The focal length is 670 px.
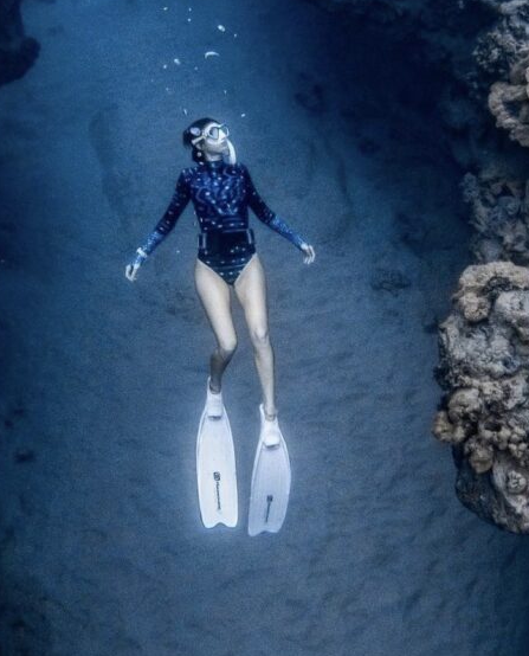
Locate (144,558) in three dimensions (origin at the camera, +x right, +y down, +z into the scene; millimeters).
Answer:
(-1306, 2506, 7239)

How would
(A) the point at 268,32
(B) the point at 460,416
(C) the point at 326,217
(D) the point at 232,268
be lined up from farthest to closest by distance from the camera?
(A) the point at 268,32
(C) the point at 326,217
(D) the point at 232,268
(B) the point at 460,416

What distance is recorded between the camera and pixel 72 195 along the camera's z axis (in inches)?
385

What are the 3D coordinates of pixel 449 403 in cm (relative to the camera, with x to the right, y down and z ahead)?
(141, 58, 515)

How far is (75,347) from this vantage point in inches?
335

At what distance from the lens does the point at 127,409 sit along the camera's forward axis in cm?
810

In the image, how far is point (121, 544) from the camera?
730 cm

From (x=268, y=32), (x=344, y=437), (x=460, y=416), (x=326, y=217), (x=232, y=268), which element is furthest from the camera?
(x=268, y=32)

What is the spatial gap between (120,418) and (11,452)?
1321 mm

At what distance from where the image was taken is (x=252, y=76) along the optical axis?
11139mm

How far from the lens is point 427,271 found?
914 centimetres

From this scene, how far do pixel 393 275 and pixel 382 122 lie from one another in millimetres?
2779

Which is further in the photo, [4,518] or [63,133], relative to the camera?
[63,133]

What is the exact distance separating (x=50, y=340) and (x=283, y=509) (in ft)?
12.9

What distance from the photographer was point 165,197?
384 inches

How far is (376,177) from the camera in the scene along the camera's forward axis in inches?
392

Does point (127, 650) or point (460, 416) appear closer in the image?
point (460, 416)

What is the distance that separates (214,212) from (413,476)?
3866 mm

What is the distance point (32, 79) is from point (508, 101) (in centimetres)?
798

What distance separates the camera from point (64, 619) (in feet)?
22.7

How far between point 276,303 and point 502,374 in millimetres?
4140

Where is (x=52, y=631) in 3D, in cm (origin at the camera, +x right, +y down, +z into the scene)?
(-220, 315, 688)

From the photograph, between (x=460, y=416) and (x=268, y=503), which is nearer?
(x=460, y=416)
